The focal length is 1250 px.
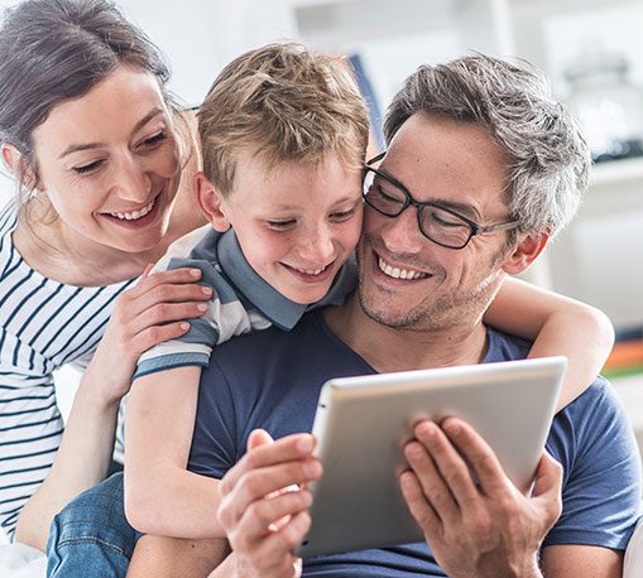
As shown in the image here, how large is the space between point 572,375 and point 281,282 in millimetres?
441

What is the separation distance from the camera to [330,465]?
4.46 feet

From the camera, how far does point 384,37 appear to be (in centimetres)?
378

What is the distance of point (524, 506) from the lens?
4.66 feet

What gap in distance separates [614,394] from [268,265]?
1.99 feet

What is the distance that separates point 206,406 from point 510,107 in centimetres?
60

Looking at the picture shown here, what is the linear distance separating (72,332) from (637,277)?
223 cm

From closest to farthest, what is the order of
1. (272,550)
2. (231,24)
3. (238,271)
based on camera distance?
(272,550) < (238,271) < (231,24)

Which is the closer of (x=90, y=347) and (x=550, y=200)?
(x=550, y=200)

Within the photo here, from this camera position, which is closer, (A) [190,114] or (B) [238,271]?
(B) [238,271]

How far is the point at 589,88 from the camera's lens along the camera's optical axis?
369cm

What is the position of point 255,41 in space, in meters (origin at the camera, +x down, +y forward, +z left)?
(-0.68, 3.44, 0.18)

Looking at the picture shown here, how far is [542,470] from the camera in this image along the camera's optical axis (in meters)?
1.51

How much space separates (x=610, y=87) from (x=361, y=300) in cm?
220

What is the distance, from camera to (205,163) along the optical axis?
5.49 ft

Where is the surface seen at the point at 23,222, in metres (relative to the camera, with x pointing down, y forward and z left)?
(-0.12, 2.19, 0.52)

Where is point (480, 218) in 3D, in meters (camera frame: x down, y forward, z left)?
(-0.10, 1.75, -0.22)

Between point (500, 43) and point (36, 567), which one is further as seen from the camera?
point (500, 43)

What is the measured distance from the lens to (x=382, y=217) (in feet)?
5.58

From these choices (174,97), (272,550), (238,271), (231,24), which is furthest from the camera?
(231,24)

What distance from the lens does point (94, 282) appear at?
2.15 meters

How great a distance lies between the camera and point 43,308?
2137 millimetres

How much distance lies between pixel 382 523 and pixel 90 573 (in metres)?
0.45
